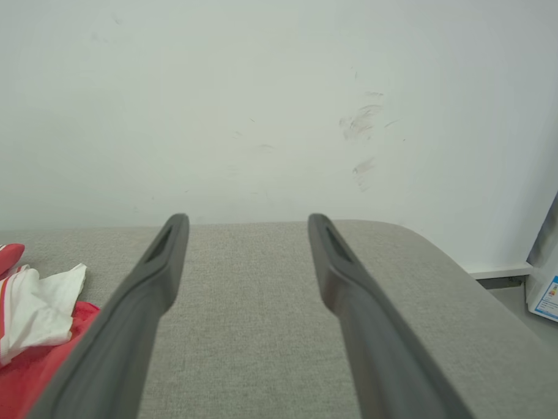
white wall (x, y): (247, 79)
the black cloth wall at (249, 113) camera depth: Not found.
